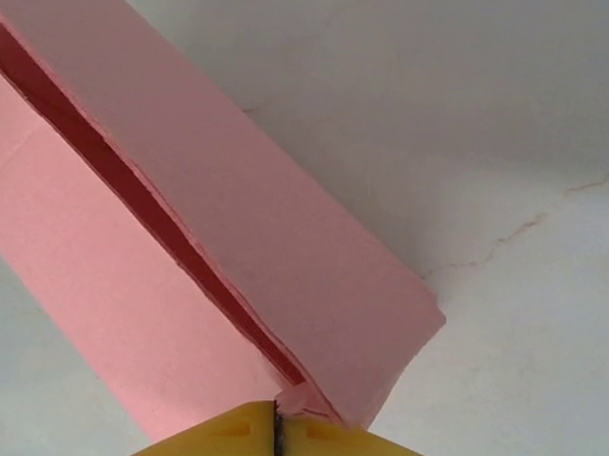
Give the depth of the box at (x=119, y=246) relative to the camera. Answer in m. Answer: ~0.12 m
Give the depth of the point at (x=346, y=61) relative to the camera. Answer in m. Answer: ~0.22 m
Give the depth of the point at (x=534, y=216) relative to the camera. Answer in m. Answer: ~0.19 m
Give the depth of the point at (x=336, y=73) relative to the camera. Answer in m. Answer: ~0.22 m
